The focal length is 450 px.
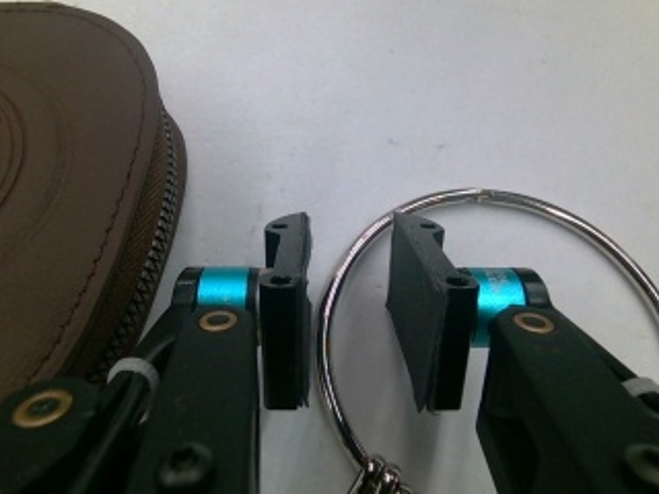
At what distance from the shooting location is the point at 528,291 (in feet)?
0.257

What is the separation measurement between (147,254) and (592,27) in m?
0.158

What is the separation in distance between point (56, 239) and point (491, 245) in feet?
0.333

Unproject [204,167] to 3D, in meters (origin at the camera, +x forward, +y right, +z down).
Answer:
(0.122, -0.034, -0.022)

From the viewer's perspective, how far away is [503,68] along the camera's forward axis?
0.143 meters

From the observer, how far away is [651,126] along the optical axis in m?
0.138

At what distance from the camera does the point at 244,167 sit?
4.83 inches

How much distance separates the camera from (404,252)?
89 mm

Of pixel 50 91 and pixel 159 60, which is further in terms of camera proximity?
pixel 159 60

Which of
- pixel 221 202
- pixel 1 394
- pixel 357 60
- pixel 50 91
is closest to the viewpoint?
pixel 1 394

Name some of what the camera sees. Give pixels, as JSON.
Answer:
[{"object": "silver key ring", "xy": [495, 196]}]

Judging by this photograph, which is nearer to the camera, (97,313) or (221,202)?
(97,313)

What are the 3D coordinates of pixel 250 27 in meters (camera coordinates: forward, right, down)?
(0.142, -0.025, -0.070)

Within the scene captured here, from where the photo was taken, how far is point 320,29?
143mm

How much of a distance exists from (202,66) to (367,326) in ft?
0.302

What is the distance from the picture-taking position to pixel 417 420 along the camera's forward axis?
0.334 feet

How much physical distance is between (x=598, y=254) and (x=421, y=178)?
0.166 ft

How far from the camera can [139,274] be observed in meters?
0.090
